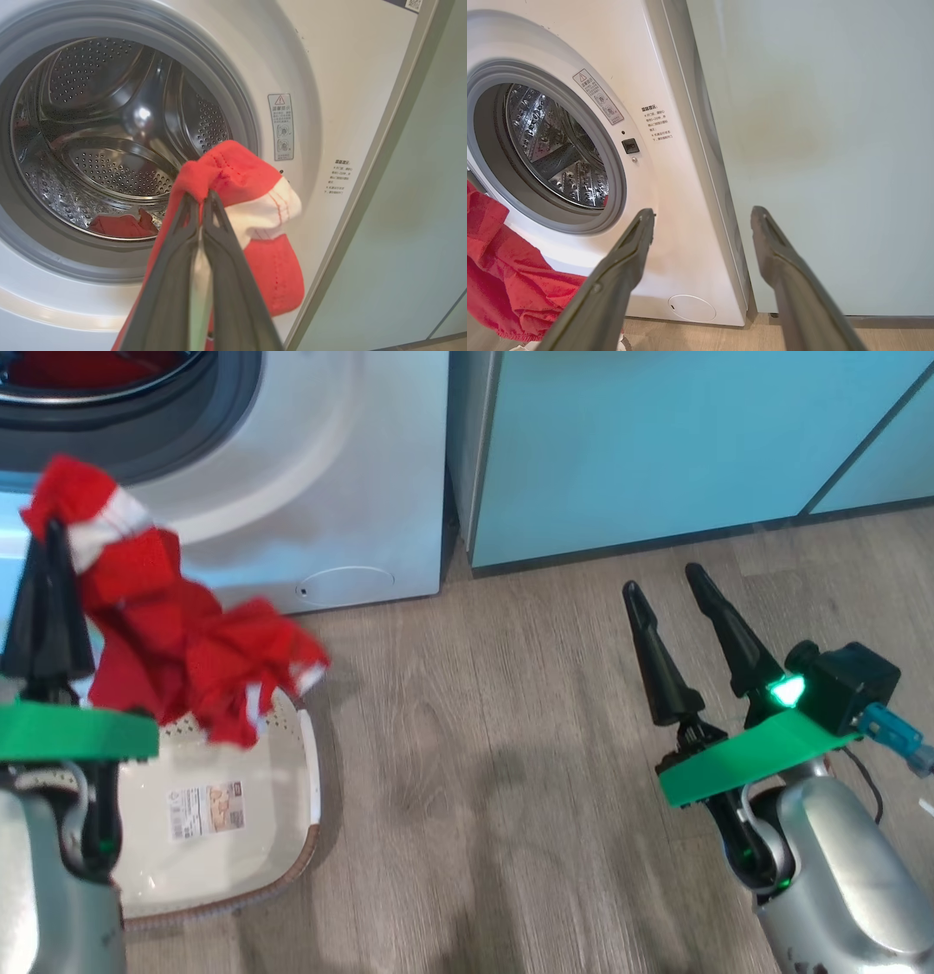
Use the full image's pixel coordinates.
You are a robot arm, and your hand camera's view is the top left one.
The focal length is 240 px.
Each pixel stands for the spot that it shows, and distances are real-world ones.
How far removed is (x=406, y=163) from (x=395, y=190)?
0.04 m

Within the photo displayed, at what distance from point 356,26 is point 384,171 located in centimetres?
18.7

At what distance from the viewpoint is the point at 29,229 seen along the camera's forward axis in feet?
0.90

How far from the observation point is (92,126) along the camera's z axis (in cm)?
53.3

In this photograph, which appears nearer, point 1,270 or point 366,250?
point 1,270

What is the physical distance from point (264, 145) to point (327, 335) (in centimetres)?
42.5

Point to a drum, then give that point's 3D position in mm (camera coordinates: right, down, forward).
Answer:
(116,122), at (-281, -127, 547)

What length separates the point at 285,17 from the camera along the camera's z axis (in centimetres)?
21.7

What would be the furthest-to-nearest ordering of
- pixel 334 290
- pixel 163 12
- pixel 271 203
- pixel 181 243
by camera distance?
pixel 334 290, pixel 163 12, pixel 271 203, pixel 181 243

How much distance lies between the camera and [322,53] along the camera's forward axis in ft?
0.79

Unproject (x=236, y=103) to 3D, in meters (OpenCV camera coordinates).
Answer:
(0.002, -0.077, 0.257)

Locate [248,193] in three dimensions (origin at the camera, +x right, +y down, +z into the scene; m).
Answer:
(0.006, 0.008, 0.103)

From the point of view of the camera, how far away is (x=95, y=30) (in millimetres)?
197

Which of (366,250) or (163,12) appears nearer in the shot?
(163,12)

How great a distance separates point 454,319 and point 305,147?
70.5 centimetres

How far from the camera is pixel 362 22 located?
0.24 meters

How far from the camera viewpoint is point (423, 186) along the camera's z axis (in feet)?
1.20

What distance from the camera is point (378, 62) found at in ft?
0.85
